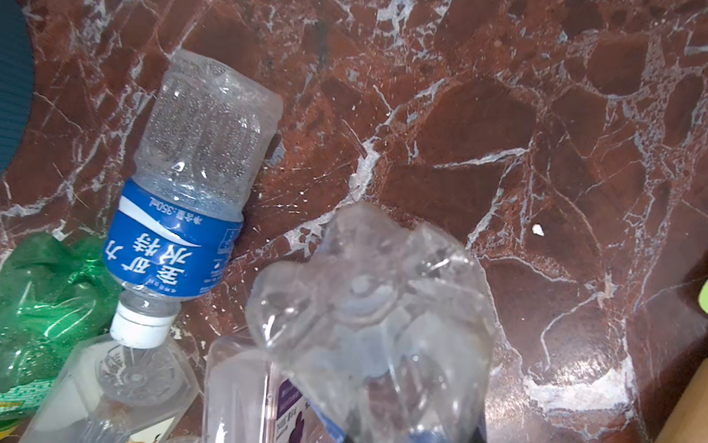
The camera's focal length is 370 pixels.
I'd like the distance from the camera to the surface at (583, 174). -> 20.7 cm
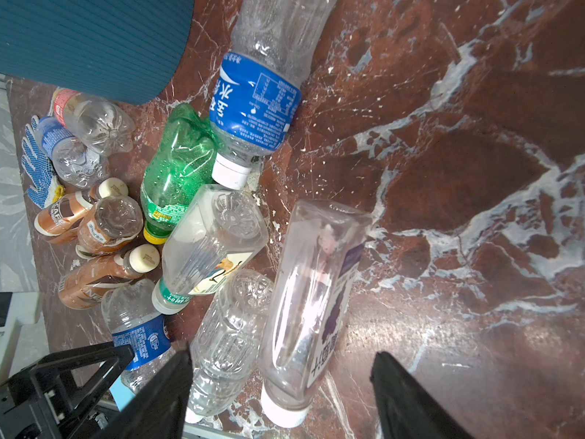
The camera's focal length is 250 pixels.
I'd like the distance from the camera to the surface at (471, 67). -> 16.2 cm
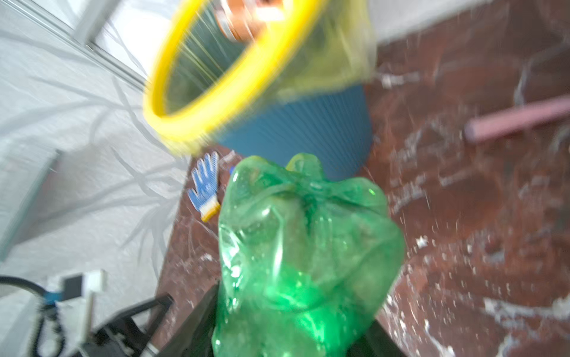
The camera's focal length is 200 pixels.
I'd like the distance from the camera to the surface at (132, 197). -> 67.3 cm
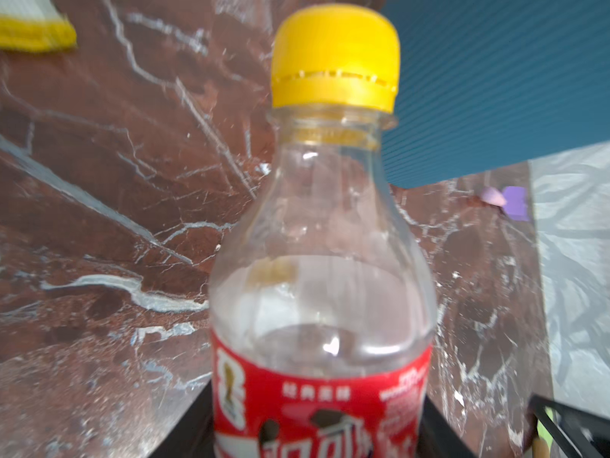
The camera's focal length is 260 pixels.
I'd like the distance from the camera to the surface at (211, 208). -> 20.3 cm
